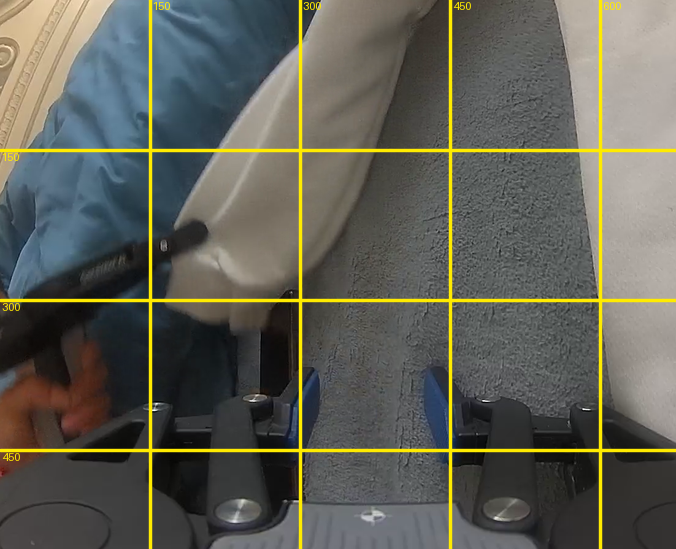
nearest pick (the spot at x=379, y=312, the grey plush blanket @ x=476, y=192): the grey plush blanket @ x=476, y=192
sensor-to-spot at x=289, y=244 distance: 263 millimetres
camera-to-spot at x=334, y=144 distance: 232 millimetres
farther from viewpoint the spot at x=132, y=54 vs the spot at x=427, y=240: the spot at x=132, y=54
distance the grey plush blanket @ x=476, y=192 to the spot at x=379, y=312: 72 millimetres
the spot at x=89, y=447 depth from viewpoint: 70 millimetres
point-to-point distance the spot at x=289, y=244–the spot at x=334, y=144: 64 millimetres
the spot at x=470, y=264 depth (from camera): 149 millimetres
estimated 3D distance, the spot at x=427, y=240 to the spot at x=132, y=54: 407 millimetres
